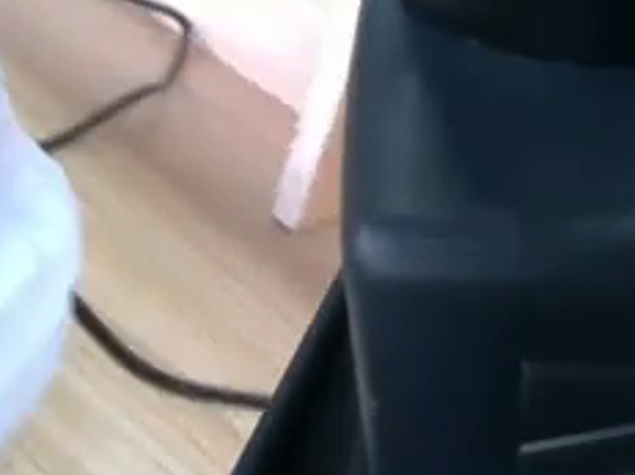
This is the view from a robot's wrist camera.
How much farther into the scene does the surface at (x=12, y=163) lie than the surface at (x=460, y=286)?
29.3 cm.
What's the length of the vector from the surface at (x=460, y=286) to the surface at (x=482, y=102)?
1.2 cm.
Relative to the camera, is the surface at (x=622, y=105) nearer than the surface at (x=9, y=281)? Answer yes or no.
Yes.
